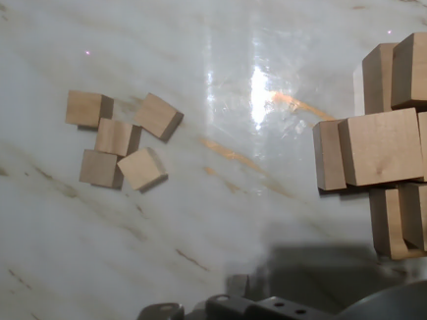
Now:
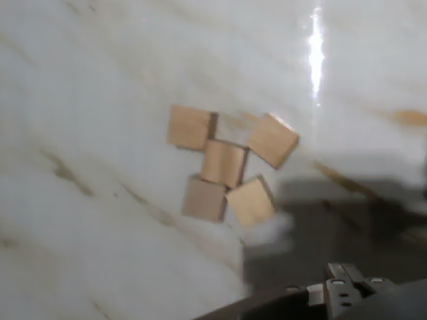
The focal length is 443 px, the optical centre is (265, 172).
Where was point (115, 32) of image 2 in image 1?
[23, 36]
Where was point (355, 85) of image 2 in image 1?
[225, 72]
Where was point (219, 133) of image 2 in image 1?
[115, 116]
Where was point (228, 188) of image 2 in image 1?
[119, 157]
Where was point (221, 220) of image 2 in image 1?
[118, 188]
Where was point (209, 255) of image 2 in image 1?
[110, 221]
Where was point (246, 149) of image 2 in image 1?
[138, 127]
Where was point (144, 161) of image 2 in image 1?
[51, 142]
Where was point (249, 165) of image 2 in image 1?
[141, 140]
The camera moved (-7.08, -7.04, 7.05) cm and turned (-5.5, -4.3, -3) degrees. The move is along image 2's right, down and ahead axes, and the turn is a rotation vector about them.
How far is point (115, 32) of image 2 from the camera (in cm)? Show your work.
Match in image 1: (23, 36)
Lens distortion: small
Without the rotation = (23, 36) rotated by (5.5, 4.3, 3) degrees = (65, -18)
Parallax in x = 65 − 115 = -50 px
Pixels from centre = 65 − 265 = -200 px
Depth = (focal length × move right − pixels from centre × move ahead) ÷ parallax = (443 × (-7.08) − (-200) × 7.05) ÷ (-50) = (-3136.44 − (-1410)) ÷ (-50) = -1726.44 ÷ (-50) = 34.5 cm
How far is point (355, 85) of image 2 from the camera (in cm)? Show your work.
Match in image 1: (225, 72)
Lens distortion: small
Without the rotation = (225, 72) rotated by (5.5, 4.3, 3) degrees = (264, 25)
Parallax in x = 264 − 355 = -91 px
Pixels from centre = 264 − 265 = -1 px
Depth = (focal length × move right − pixels from centre × move ahead) ÷ parallax = (443 × (-7.08) − (-1) × 7.05) ÷ (-91) = (-3136.44 − (-7.05)) ÷ (-91) = -3129.39 ÷ (-91) = 34.4 cm
